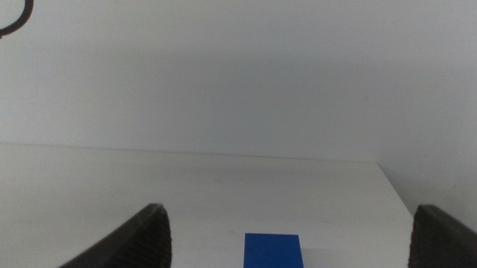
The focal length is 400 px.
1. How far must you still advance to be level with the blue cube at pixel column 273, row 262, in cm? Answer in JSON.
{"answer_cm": 17}
